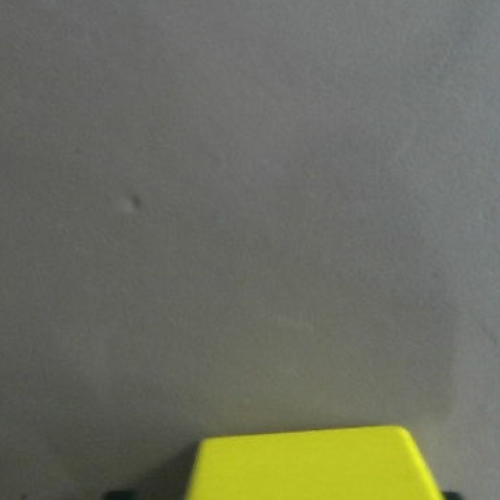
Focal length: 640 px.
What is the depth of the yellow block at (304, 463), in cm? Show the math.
Physical span: about 4.9 cm
Edges: (196, 463), (423, 463)
Span in the image = 423 - 196 = 227 px
Distance = focal length * physical span / span in the image = 640 * 4.9 / 227 = 13.8 cm
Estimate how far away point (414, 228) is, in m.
0.153
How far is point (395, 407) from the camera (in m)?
0.155
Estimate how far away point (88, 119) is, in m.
0.156
